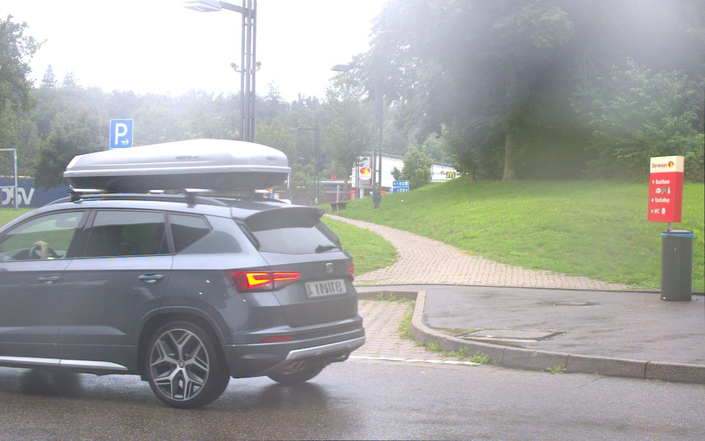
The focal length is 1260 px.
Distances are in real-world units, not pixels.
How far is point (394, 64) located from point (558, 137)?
370 inches

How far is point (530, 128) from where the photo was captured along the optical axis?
45.9 meters

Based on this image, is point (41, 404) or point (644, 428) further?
point (41, 404)

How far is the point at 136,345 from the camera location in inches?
369

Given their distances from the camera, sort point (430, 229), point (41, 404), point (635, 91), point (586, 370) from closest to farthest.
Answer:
point (41, 404) → point (586, 370) → point (430, 229) → point (635, 91)

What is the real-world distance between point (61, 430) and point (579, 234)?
2112 cm

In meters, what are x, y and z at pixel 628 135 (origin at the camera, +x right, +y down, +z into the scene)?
(9.19, -2.64, 41.52)

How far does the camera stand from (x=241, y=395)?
355 inches

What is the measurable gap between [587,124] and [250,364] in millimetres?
41025

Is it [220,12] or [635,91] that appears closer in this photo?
[220,12]

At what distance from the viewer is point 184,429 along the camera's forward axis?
8.56m

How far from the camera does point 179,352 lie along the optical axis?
30.5 ft

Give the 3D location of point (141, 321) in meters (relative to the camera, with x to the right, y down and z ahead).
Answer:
(-1.57, 0.78, 9.42)

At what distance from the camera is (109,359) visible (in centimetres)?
952

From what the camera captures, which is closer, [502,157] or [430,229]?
[430,229]

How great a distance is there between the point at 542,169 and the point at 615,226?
21863 millimetres

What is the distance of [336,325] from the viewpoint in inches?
364

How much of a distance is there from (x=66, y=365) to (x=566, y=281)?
1243 centimetres

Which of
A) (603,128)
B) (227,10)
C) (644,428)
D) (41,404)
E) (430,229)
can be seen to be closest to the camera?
(644,428)

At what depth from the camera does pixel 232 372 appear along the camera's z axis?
9060 millimetres

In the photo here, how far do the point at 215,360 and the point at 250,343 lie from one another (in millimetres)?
311

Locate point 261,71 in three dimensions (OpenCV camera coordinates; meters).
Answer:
(-1.63, -2.65, 23.19)

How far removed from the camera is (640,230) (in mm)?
28913
